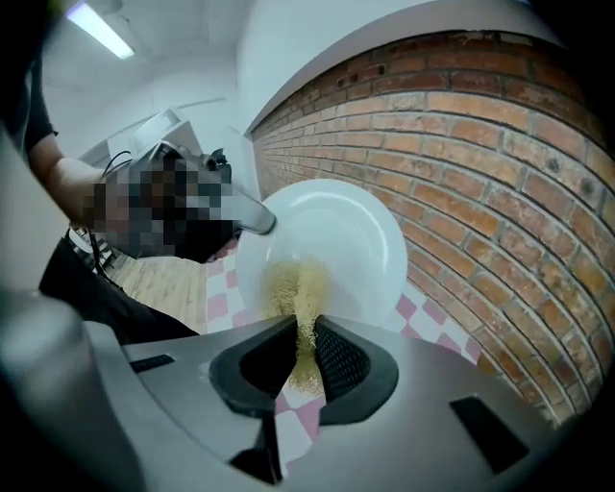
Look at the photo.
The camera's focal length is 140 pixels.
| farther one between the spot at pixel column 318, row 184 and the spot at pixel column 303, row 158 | the spot at pixel column 303, row 158 |
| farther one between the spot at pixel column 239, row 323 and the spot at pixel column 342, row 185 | the spot at pixel column 239, row 323 |
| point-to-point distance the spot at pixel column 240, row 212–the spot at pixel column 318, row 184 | 74mm |
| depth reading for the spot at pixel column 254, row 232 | 126mm |
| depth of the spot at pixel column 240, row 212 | 114mm |
